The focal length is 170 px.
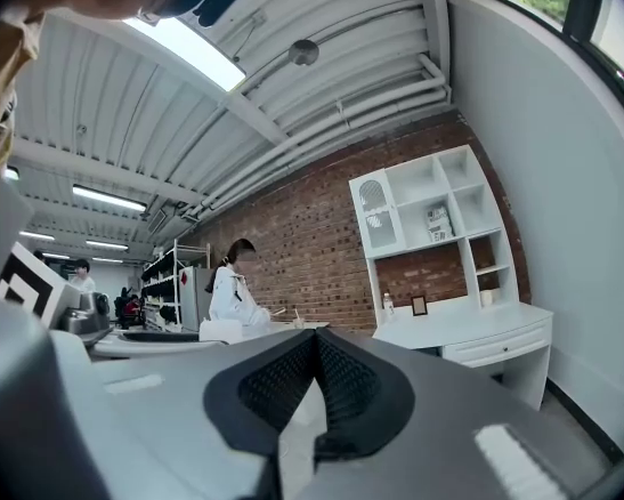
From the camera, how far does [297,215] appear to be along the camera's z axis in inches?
75.28

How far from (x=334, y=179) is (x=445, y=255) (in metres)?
1.252

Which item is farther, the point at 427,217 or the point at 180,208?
the point at 180,208

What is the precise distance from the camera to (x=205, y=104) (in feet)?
3.965

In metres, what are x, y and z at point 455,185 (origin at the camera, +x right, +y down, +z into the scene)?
(1.142, -0.506, 1.082)

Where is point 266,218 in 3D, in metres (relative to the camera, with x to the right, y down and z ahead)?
(-0.585, -0.401, 2.153)

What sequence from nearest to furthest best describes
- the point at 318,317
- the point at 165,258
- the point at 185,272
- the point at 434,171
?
the point at 434,171 < the point at 318,317 < the point at 185,272 < the point at 165,258

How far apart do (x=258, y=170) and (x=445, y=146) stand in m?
2.016

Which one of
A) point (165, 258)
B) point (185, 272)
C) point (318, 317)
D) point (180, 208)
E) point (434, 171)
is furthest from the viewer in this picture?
point (180, 208)

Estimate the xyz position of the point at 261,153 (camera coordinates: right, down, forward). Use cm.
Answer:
(-66.2, -126.0, 203.7)

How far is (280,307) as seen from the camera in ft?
6.300

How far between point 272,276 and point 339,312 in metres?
0.897

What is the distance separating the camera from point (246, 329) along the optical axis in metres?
0.974

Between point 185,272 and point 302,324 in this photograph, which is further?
point 185,272

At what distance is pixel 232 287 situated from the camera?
99.5 centimetres

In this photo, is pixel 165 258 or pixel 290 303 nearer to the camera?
pixel 290 303

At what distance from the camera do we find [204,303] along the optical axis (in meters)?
1.995

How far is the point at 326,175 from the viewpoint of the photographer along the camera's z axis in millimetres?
1766

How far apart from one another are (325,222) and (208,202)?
5.910 feet

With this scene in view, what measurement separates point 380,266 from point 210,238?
2.837 m

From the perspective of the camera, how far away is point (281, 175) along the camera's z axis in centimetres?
207.9

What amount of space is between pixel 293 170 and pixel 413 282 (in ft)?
5.863

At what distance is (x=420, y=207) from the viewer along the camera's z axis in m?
1.155
